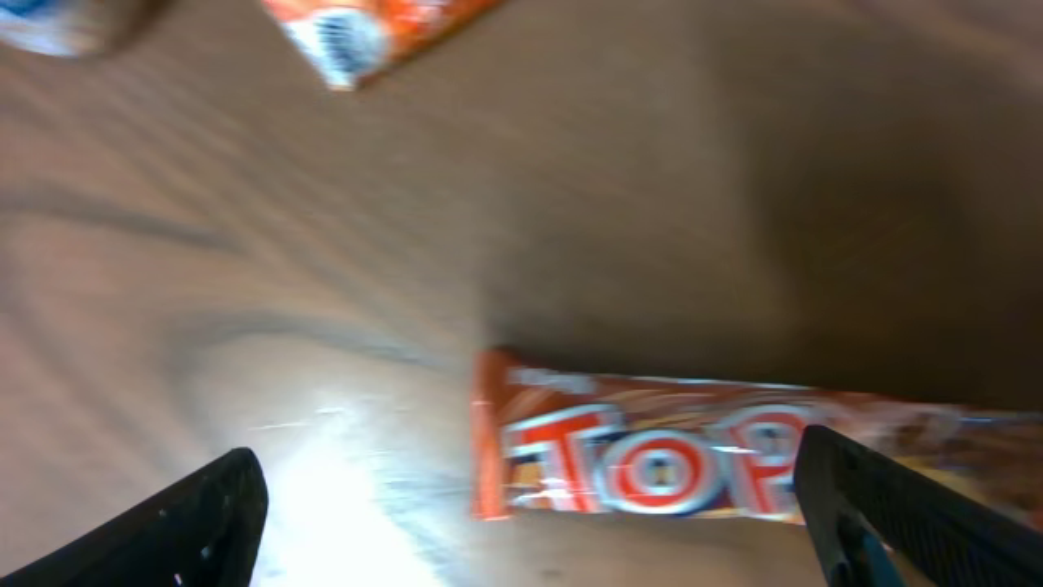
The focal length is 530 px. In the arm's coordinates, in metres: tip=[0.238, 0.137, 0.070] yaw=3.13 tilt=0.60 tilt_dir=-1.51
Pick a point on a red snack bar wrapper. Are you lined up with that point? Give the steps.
Red snack bar wrapper: at (595, 442)
Spot straight below the gripper: (528, 444)
Error right in the picture ≈ 0.019 m
Error up in the picture ≈ 0.001 m
Picture right, in the arm's axes = (cos(yaw), sin(yaw)) = (cos(3.13), sin(3.13)) = (-1.000, 0.012)
Picture up, in the arm's axes = (-sin(yaw), cos(yaw)) = (-0.012, -1.000)
Move = error right × picture right + error up × picture up = 0.019 × (-1.000, 0.012) + 0.001 × (-0.012, -1.000) = (-0.019, -0.001) m
New position = tip + move = (0.238, 0.137) + (-0.019, -0.001) = (0.219, 0.136) m
Length of the move = √((-0.019)² + (-0.001)²) = 0.019 m
Lined up (within 0.02 m)? 0.019 < 0.02, so yes
